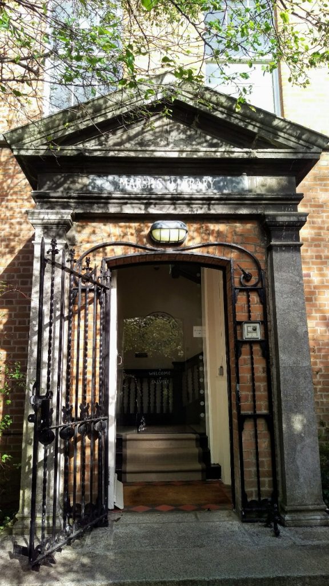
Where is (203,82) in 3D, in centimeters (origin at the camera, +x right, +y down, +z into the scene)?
(38, -205, 415)

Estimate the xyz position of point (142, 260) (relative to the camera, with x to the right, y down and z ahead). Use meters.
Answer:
(-0.23, -0.34, 4.46)

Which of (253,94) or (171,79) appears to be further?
(253,94)

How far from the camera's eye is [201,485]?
212 inches

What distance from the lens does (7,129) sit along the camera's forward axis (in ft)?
19.1

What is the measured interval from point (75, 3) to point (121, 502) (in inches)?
208

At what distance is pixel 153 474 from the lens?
5.73 metres

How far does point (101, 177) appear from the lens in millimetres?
4395

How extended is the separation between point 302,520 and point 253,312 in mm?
1937

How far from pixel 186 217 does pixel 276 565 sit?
3143 millimetres

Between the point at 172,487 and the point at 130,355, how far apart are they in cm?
472

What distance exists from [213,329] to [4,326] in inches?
114

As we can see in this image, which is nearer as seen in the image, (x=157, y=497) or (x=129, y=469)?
(x=157, y=497)

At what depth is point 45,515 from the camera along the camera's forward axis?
3.76 metres

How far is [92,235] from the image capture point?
4402 mm

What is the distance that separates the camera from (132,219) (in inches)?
175

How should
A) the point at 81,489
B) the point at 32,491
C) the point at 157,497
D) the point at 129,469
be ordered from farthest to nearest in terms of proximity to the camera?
the point at 129,469
the point at 157,497
the point at 81,489
the point at 32,491

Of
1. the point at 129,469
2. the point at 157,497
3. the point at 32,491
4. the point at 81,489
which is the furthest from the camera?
the point at 129,469

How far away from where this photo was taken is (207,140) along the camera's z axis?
4520 mm

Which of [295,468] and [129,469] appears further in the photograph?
[129,469]

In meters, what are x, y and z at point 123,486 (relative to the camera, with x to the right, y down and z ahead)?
(-0.52, 2.45, 5.39)

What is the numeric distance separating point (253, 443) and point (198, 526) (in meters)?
0.91

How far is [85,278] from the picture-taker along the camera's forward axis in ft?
12.7
